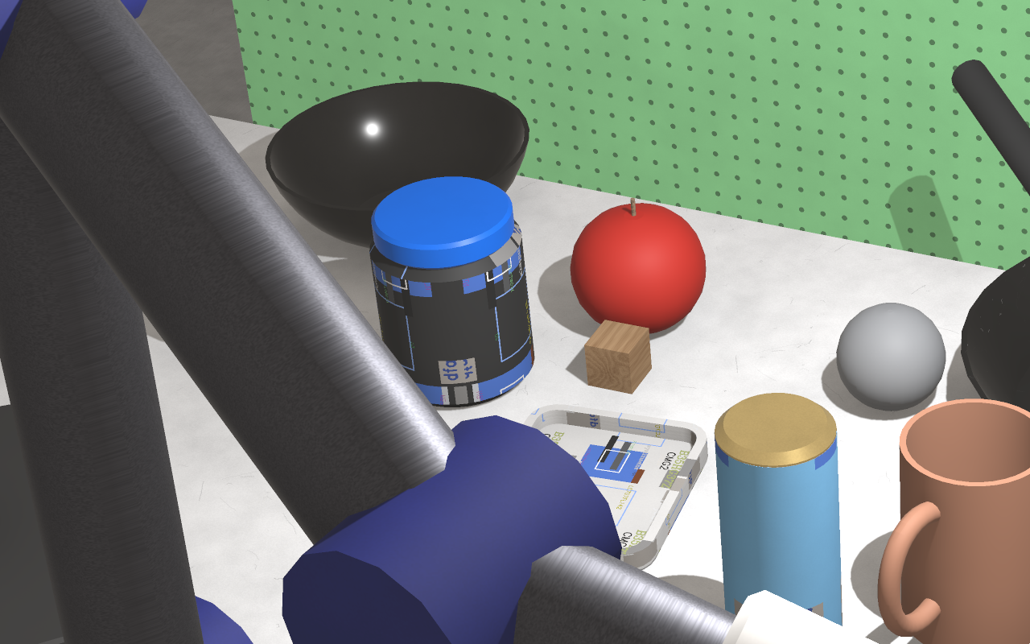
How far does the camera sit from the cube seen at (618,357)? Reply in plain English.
The estimated depth of the cube seen at (618,357) from the camera is 1.33 m.
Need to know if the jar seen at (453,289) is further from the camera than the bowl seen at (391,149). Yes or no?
No
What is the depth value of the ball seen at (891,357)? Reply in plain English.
The range from the camera to the ball seen at (891,357) is 1.27 m.
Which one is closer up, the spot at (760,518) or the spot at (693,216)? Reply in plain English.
In the depth comparison of the spot at (760,518) and the spot at (693,216), the closer one is the spot at (760,518).
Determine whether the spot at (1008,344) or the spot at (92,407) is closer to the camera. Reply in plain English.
Weighing the spot at (1008,344) against the spot at (92,407) for camera distance, the nearer is the spot at (92,407).
